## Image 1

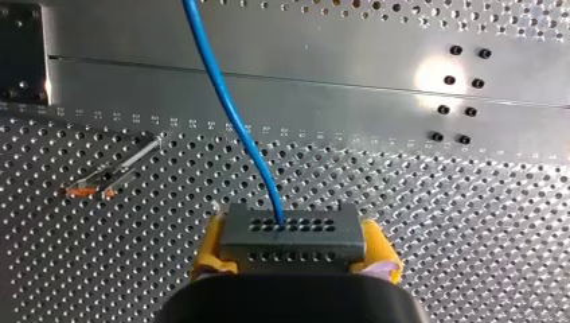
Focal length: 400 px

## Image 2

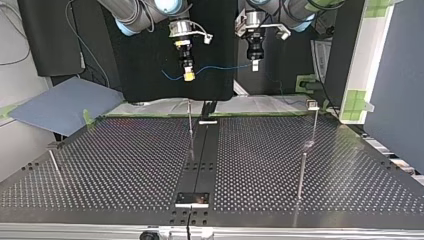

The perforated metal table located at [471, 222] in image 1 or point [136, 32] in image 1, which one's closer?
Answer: It's point [136, 32] in image 1.
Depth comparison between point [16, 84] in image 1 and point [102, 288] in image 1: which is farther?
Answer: Point [102, 288] in image 1 is farther.
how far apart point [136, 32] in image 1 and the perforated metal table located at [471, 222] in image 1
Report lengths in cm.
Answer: ~42.3 centimetres
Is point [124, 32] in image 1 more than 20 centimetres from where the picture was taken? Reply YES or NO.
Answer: YES.
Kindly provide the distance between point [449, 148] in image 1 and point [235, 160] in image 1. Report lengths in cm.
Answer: About 23.7 centimetres, straight-line.
